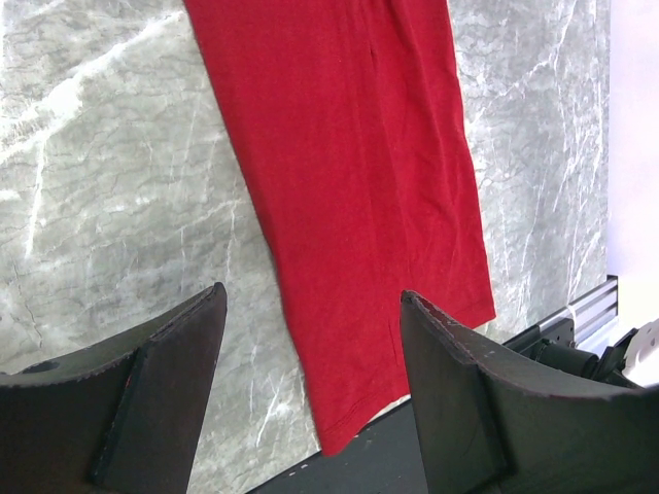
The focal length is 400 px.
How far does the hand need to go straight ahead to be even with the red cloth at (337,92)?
Approximately 0.189 meters.
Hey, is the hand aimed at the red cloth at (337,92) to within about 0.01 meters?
No.
